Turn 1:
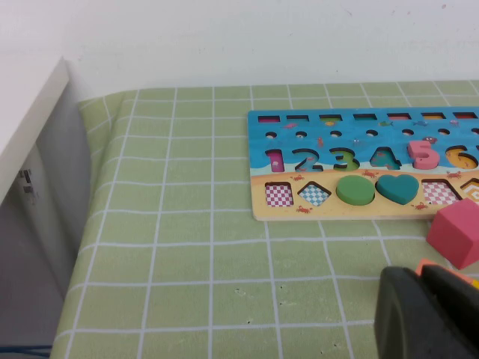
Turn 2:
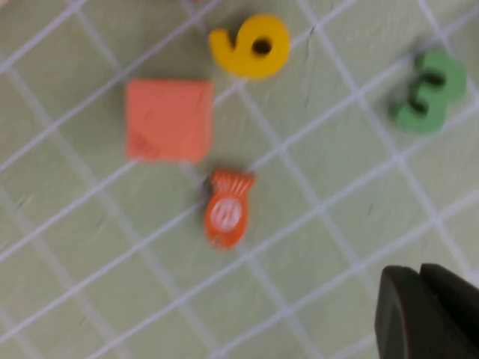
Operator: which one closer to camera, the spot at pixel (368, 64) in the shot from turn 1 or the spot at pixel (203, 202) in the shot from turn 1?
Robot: The spot at pixel (203, 202) in the shot from turn 1, it seems.
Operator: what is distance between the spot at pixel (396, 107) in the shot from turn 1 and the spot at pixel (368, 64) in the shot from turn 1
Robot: Roughly 8.6 centimetres in a straight line.
